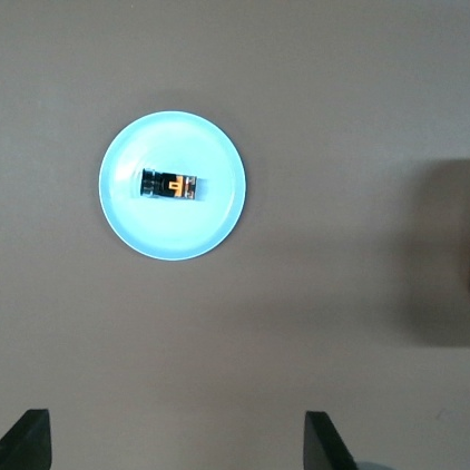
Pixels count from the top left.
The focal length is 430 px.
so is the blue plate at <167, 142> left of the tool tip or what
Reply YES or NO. YES
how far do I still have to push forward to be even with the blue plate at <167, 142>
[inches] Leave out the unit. 15.8
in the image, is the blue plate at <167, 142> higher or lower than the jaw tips higher
